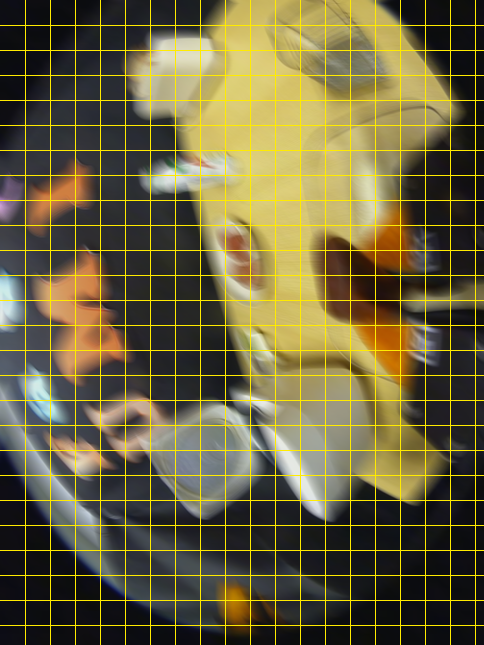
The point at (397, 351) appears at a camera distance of 83 millimeters.
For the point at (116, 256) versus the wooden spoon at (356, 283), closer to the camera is the wooden spoon at (356, 283).
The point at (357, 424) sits 280 millimeters from the camera.
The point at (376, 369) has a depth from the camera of 291 millimeters.
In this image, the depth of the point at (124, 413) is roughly 688 millimeters.
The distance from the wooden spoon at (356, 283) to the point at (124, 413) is 887 millimeters.
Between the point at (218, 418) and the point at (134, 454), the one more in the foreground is the point at (218, 418).
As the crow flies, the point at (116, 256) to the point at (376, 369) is 784 millimeters.
